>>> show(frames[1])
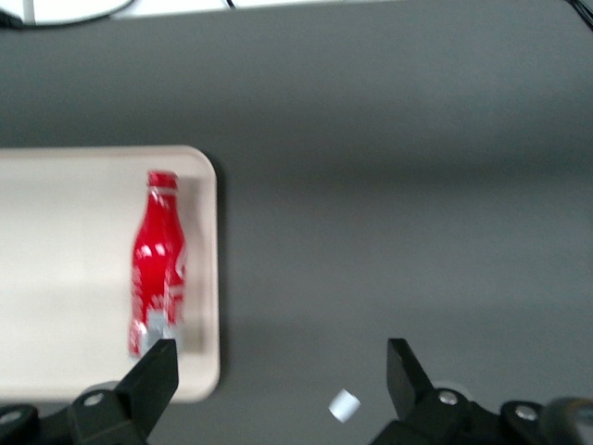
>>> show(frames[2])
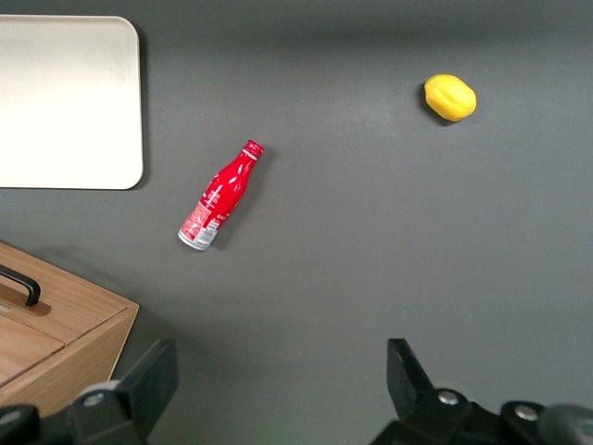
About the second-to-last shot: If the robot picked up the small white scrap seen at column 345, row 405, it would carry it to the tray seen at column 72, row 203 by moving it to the left in the frame.
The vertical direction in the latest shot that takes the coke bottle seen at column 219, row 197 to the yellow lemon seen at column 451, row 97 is up.
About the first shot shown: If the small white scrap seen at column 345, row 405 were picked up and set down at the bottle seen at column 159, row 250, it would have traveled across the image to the left.
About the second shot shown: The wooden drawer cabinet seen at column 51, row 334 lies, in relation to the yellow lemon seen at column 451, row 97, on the left side of it in the image.
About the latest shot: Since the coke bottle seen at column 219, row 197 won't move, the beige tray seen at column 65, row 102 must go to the right in the image to meet it.
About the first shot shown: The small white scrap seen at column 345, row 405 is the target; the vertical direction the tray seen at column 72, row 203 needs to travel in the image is down.
